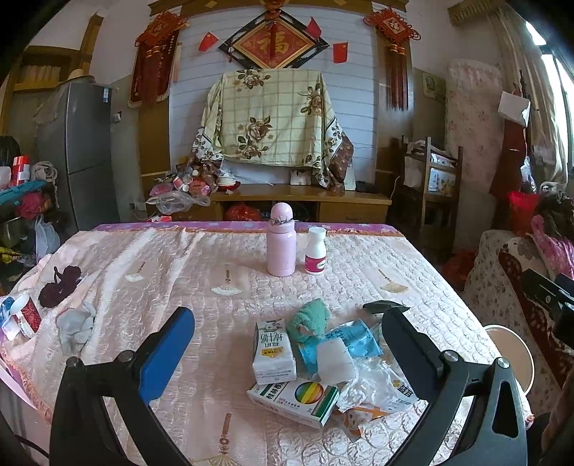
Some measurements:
With equal real widths, which would appear narrower in the image: the pink bottle at (282,237) or the blue wrapper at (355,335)? Answer in JSON.

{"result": "the pink bottle"}

If a grayscale depth render shows close things white and distant things black, which would be blacker, the blue wrapper or the pink bottle at (282,237)? Answer in JSON.

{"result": "the pink bottle"}

Once the picture is rotated 180 degrees, which would have the larger top-origin y pixel value, the pink bottle at (282,237) or the blue wrapper? Answer in JSON.

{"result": "the pink bottle"}

